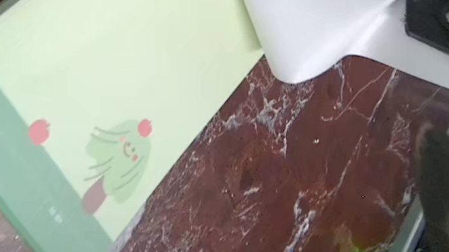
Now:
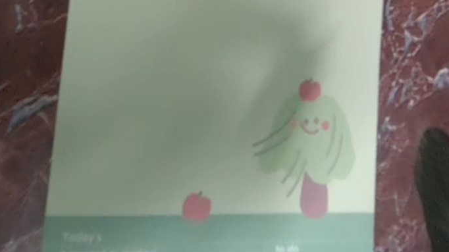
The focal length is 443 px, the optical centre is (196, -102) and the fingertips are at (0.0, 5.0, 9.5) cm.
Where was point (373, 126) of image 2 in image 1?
[170, 165]
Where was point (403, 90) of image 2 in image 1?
[206, 131]
